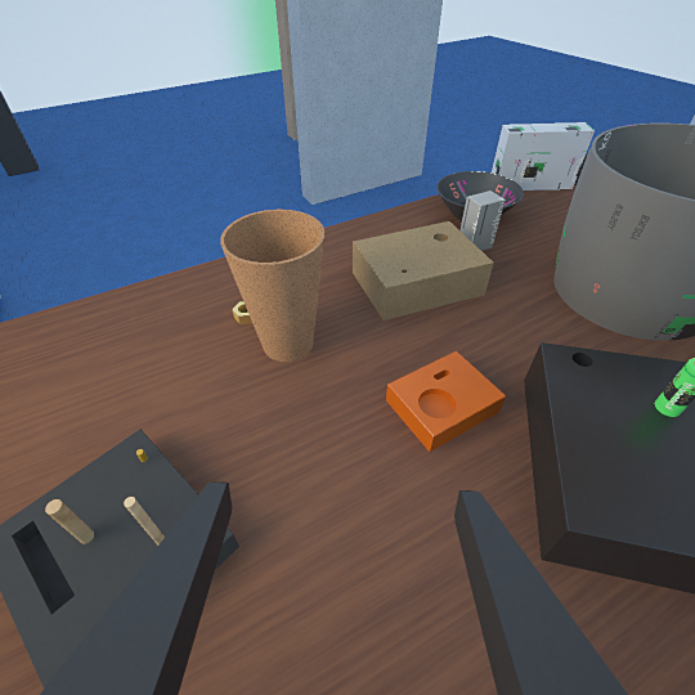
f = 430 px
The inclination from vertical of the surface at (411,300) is 0 degrees.
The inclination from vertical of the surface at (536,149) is 0 degrees.
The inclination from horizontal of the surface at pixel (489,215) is 90 degrees.
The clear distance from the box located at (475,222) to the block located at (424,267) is 2.1cm.
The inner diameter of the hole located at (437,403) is 2.5cm.
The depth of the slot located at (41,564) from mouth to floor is 1.3cm.
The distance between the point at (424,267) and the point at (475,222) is 9.5cm.
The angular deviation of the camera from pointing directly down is 45 degrees.
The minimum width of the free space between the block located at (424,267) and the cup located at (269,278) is 6.0cm.
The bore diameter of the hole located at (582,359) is 1.3cm.
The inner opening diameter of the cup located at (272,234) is 6.5cm.
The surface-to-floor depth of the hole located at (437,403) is 0.6cm.
